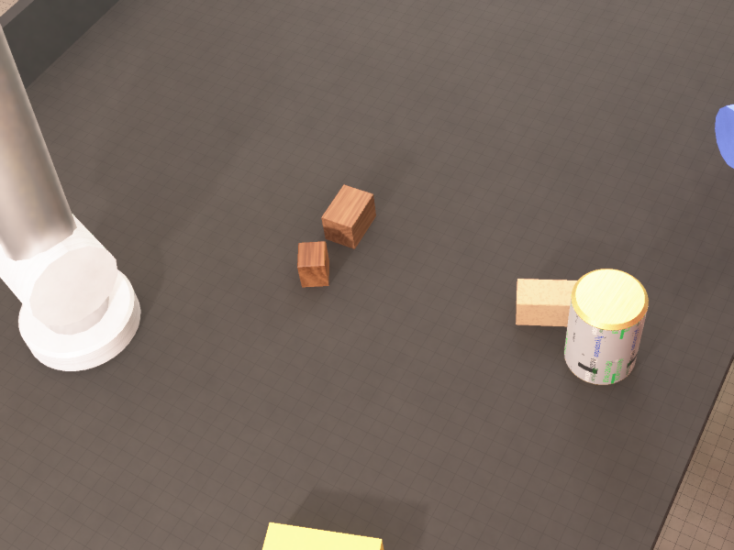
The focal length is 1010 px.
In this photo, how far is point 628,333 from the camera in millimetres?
978

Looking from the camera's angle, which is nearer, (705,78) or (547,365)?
(547,365)

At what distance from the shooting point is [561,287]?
1.09m

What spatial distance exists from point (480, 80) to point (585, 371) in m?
0.48

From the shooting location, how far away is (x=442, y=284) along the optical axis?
45.33 inches

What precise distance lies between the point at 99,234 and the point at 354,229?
32.2cm

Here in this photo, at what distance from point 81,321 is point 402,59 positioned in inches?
22.73

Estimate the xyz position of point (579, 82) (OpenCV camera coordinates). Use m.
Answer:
(0.279, -0.252, 1.330)

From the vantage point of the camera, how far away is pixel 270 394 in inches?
42.66

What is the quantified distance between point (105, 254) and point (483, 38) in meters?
0.64

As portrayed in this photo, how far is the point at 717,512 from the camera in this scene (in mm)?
1739

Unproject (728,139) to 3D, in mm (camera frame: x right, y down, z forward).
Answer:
(349, -131, 977)

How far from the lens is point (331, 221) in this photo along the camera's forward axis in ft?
3.84

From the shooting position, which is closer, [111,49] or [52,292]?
[52,292]

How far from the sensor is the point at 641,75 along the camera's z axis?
4.358ft

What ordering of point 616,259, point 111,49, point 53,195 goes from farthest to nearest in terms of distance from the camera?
1. point 111,49
2. point 616,259
3. point 53,195

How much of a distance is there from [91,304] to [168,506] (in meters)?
0.23

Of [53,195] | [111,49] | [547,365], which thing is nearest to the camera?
[53,195]

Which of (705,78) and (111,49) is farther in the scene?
(111,49)

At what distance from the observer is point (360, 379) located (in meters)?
1.08

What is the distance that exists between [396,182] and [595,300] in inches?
13.86

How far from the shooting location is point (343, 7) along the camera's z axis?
1468 millimetres

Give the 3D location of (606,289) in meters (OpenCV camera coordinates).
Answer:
(0.235, 0.014, 0.994)
